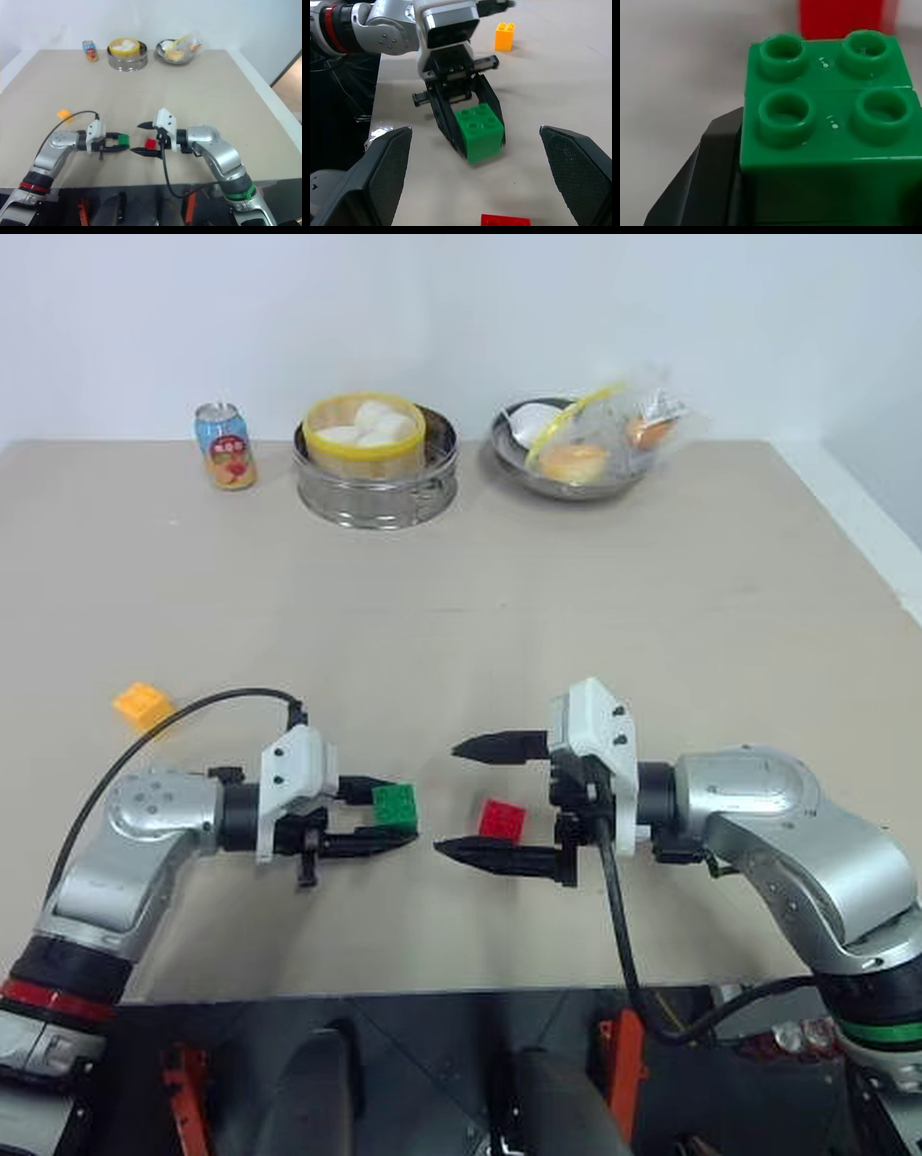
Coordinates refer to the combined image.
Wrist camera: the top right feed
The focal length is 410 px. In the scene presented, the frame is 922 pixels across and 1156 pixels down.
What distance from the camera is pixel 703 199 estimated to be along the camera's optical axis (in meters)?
0.062

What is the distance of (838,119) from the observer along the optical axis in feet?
0.238

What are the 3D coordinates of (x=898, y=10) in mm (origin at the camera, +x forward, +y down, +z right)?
(180, -46, 57)

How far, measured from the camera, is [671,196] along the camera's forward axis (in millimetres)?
67

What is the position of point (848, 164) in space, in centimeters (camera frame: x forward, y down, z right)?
(6.6, 0.8, 1.2)

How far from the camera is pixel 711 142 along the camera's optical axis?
0.076 meters

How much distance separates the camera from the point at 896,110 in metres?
0.072

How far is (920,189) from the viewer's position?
70 millimetres

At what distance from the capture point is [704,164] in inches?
2.73

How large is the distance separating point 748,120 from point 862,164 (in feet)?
0.070

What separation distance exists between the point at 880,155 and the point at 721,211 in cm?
2.6

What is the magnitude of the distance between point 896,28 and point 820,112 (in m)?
0.113

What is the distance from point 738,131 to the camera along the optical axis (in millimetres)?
80

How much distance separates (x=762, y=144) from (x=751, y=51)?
28 mm

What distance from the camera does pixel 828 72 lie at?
0.082m

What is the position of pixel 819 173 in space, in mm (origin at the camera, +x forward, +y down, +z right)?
(68, 10, 8)

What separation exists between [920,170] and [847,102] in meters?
0.018
